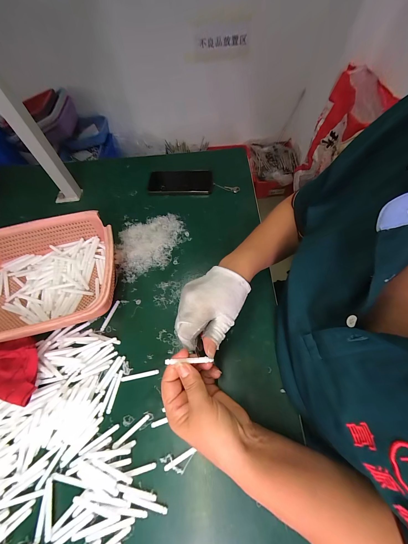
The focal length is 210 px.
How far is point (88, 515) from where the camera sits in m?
0.266

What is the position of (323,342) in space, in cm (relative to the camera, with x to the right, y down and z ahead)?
(11.1, 6.6, 19.9)

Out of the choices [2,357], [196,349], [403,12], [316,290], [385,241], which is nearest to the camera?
[385,241]

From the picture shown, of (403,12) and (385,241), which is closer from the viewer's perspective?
(385,241)

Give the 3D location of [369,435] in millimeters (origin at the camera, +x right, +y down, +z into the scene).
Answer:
(128, 127, 166)

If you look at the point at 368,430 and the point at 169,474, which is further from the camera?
the point at 169,474

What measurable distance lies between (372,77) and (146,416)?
1.466 meters

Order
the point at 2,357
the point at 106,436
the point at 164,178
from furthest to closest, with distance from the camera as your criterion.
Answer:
the point at 164,178
the point at 2,357
the point at 106,436

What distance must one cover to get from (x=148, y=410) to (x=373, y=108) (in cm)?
148.0

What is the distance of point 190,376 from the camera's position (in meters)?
0.251

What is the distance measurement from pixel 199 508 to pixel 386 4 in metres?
1.607

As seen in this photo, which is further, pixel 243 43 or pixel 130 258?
pixel 243 43

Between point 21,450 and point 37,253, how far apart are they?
34.0 cm

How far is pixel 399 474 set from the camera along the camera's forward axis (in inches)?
5.89

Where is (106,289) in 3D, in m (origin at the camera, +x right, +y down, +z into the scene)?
(-0.151, 0.028, 0.332)

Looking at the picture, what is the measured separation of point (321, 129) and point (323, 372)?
1.326 metres

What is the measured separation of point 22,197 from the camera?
23.87 inches

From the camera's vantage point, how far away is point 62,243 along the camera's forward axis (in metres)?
0.450

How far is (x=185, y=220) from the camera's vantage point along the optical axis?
0.492m

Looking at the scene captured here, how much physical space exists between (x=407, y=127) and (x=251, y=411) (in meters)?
0.369

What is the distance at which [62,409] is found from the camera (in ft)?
1.033

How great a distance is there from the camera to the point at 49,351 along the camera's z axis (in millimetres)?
355

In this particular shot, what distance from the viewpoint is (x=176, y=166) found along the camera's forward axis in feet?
1.818
